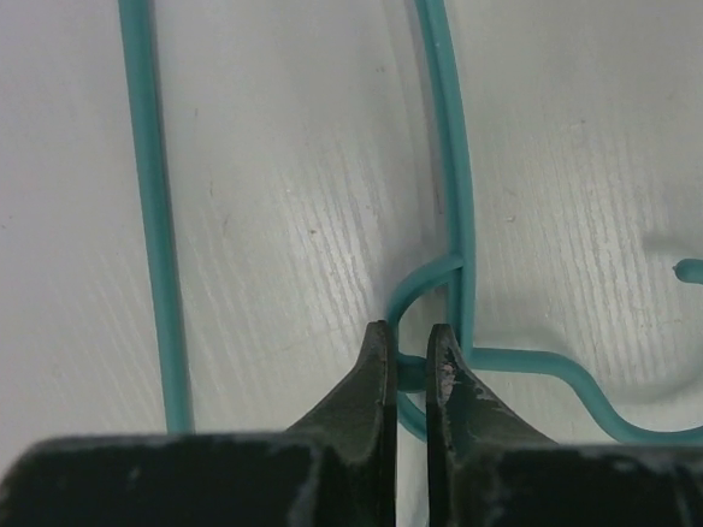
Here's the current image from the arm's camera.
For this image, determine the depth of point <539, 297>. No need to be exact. ~6 inches
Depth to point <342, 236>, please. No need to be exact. ~6 inches
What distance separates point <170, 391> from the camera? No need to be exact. ~7 inches
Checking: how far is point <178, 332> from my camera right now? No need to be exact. ~7 inches
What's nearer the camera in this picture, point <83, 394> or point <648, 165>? point <648, 165>
